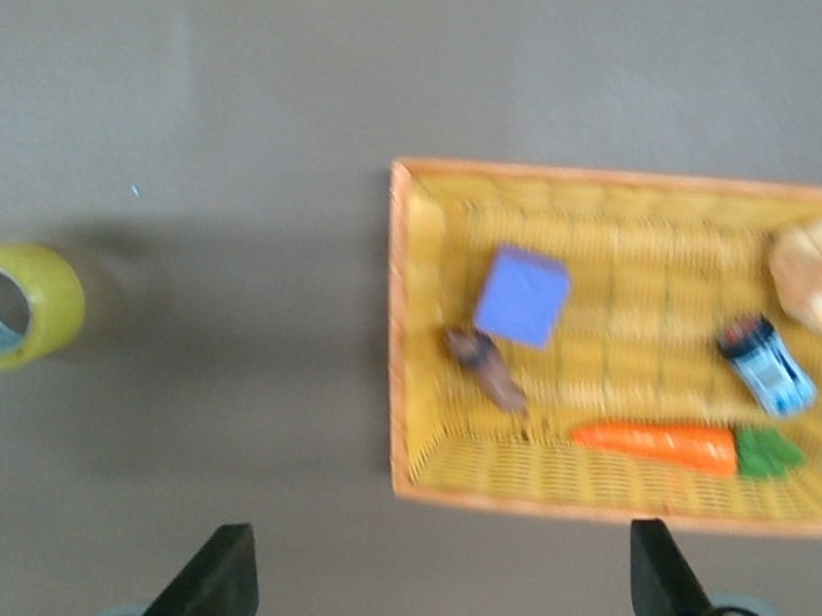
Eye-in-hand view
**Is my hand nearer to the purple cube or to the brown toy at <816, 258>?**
purple cube

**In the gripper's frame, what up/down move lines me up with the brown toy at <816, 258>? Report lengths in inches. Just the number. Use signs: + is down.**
-2.1

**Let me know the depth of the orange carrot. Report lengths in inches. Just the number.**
21.8

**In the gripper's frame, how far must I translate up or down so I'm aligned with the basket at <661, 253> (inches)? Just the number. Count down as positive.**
-2.1

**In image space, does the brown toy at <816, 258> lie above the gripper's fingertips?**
yes

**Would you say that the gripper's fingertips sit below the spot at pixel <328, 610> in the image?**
no

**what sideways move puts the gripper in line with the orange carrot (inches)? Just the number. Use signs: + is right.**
8.0

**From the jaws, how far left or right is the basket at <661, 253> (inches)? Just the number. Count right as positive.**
6.4

